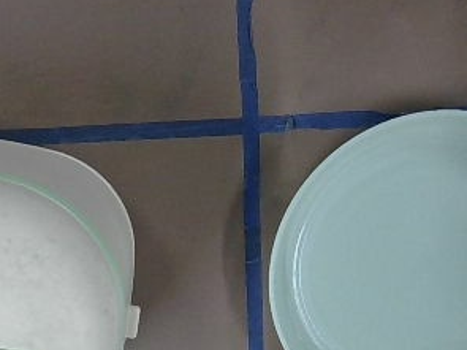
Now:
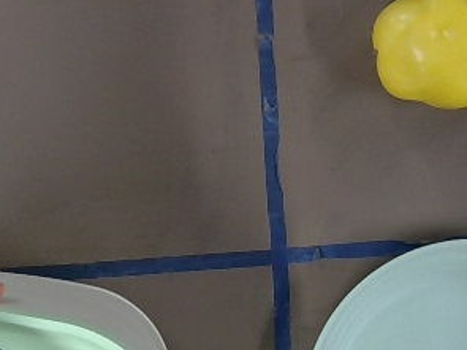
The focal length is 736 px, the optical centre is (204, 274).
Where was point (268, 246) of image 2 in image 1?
[239, 114]
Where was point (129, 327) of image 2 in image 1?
[80, 189]
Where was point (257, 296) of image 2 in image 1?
[226, 167]
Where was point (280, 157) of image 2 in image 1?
[254, 17]
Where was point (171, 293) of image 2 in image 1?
[137, 162]
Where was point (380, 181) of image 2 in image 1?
[360, 45]
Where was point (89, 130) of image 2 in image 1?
out of view
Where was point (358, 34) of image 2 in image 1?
out of view
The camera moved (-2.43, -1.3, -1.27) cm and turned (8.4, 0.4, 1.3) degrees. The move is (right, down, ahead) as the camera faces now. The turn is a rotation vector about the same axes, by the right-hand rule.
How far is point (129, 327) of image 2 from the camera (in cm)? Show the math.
Same point in image 1: (80, 189)
Lens distortion: small
With the camera's turn undone = (80, 189) rotated by (-8.4, -0.4, -1.3) degrees = (75, 300)
Shift in x = 75 - 129 = -54 px
Pixels from centre = 75 - 204 = -129 px
Depth = (focal length * move right - pixels from centre * move ahead) / shift = (736 * (-2.43) - (-129) * (-1.27)) / (-54) = (-1788.48 - 163.83) / (-54) = -1952.31 / (-54) = 36.2 cm
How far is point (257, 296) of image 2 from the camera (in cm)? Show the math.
Same point in image 1: (226, 167)
Lens distortion: small
With the camera's turn undone = (226, 167) rotated by (-8.4, -0.4, -1.3) degrees = (219, 275)
Shift in x = 219 - 257 = -38 px
Pixels from centre = 219 - 204 = 15 px
Depth = (focal length * move right - pixels from centre * move ahead) / shift = (736 * (-2.43) - 15 * (-1.27)) / (-38) = (-1788.48 - (-19.05)) / (-38) = -1769.43 / (-38) = 46.6 cm
